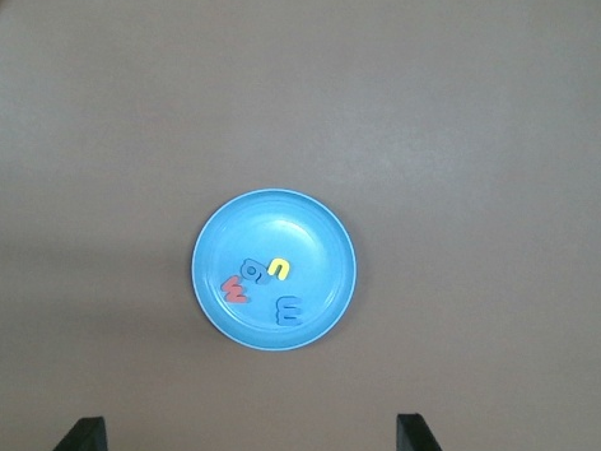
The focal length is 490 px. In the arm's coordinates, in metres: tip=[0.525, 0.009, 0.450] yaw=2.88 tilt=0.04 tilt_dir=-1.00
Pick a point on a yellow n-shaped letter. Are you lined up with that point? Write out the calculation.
Yellow n-shaped letter: pixel (278, 266)
Where the gripper would land: (283, 258)
Error right in the picture ≈ -0.007 m
Error up in the picture ≈ -0.010 m
Picture right, in the arm's axes = (cos(yaw), sin(yaw)) = (cos(2.88), sin(2.88)) = (-0.966, 0.259)
Picture up, in the arm's axes = (-sin(yaw), cos(yaw)) = (-0.259, -0.966)
Move = error right × picture right + error up × picture up = -0.007 × (-0.966, 0.259) + (-0.010) × (-0.259, -0.966) = (0.009, 0.008) m
New position = tip + move = (0.525, 0.009) + (0.009, 0.008) = (0.534, 0.017) m
Length of the move = √(0.009² + 0.008²) = 0.012 m
Lined up (within 0.02 m)? 0.012 < 0.02, so yes
